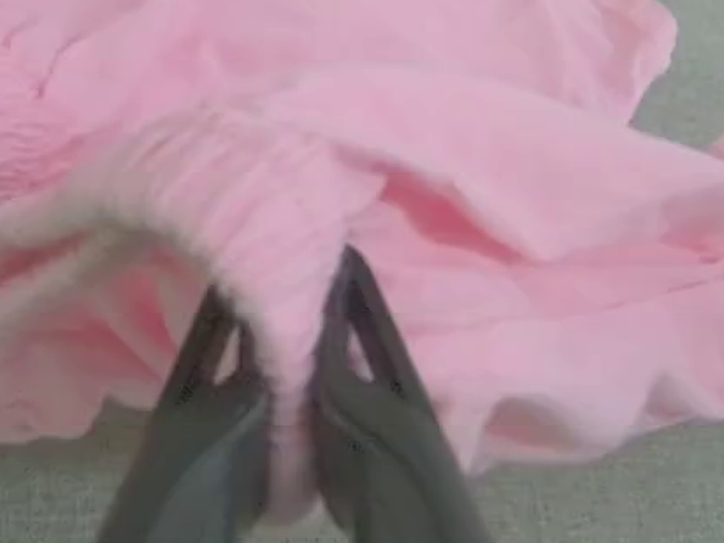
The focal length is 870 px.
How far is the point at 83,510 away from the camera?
0.167 metres

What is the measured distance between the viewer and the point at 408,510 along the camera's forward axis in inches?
2.81

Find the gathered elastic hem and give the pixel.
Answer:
(264, 218)

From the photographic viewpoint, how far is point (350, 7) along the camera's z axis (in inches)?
9.56

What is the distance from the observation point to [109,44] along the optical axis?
187mm

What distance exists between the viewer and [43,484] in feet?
0.534

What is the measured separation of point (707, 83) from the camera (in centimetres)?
40.0

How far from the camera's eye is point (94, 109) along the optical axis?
0.581 feet
